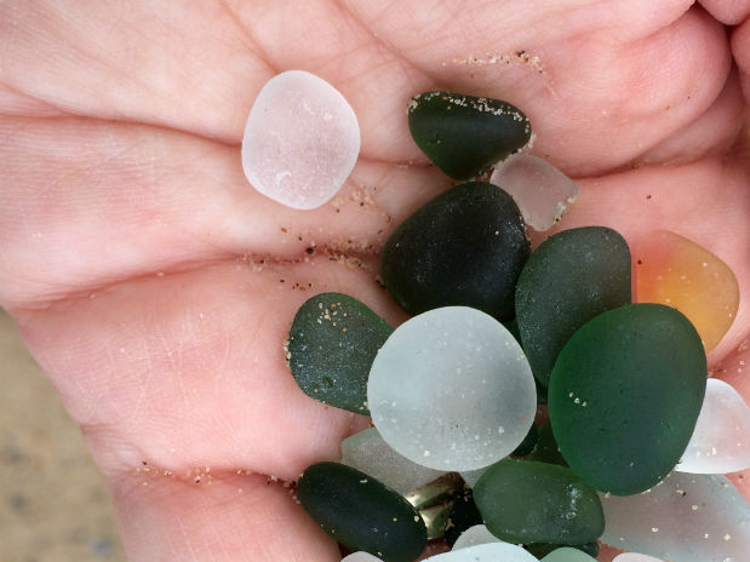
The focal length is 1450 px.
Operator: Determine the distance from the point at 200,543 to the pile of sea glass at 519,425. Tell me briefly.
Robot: 3.5 cm
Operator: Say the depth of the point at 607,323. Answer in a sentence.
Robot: I'd say 14.2 cm.
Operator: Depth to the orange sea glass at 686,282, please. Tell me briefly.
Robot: Approximately 15.3 cm.
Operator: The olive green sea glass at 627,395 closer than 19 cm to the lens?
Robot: yes
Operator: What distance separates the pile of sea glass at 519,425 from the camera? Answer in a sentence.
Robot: I'd say 14.4 cm.
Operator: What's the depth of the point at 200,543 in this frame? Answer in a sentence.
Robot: Its depth is about 14.8 cm.
